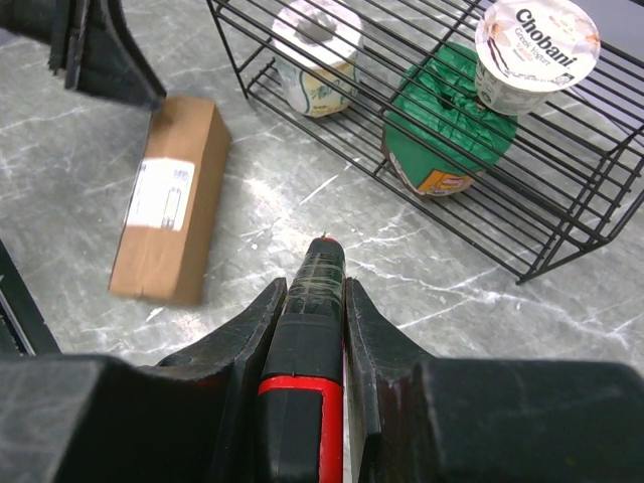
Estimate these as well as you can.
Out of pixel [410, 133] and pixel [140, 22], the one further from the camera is pixel [140, 22].
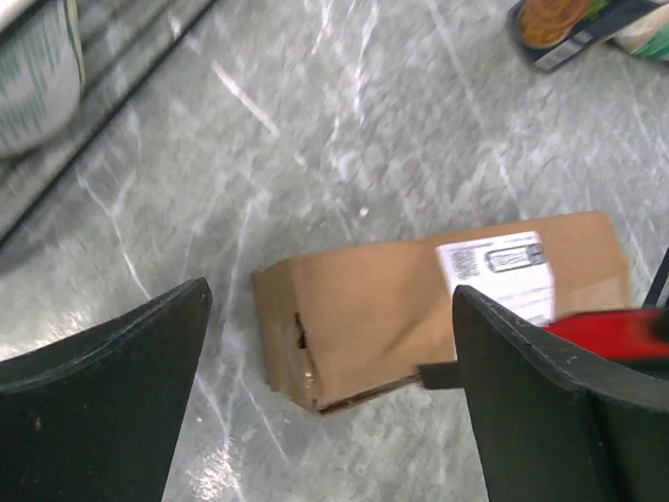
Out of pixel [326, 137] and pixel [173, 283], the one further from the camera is pixel [326, 137].
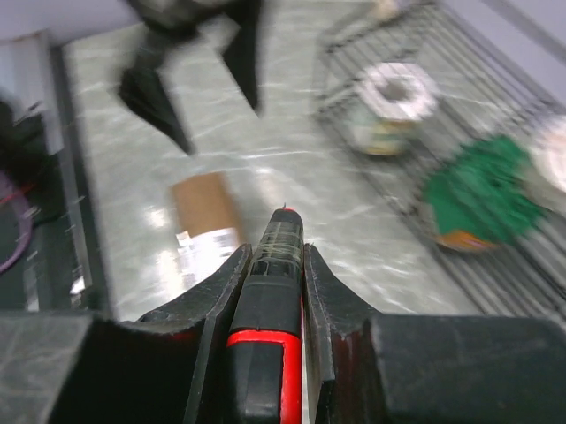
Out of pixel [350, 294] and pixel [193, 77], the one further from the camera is pixel [193, 77].
